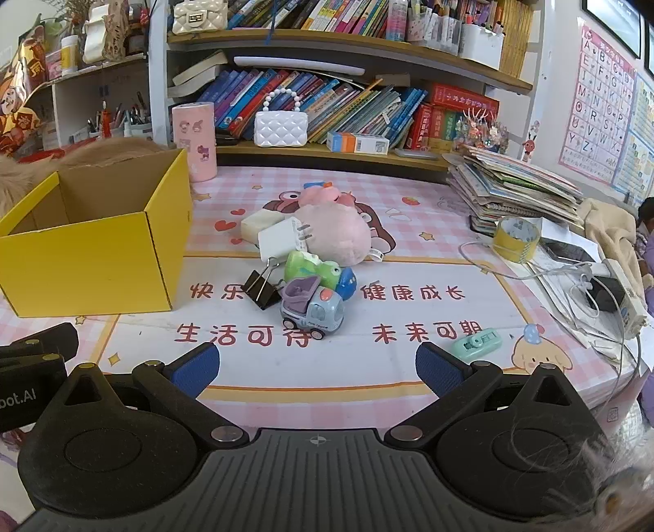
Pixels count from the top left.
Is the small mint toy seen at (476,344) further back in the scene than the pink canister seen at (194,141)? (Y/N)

N

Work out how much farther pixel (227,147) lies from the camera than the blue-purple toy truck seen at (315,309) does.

38.4 centimeters

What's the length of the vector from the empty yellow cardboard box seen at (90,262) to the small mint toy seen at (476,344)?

38.9 centimeters

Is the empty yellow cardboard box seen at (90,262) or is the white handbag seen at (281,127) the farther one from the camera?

the white handbag

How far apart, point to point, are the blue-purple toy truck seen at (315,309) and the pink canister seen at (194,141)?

45.0 centimeters

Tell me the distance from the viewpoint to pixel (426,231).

48.5 centimeters

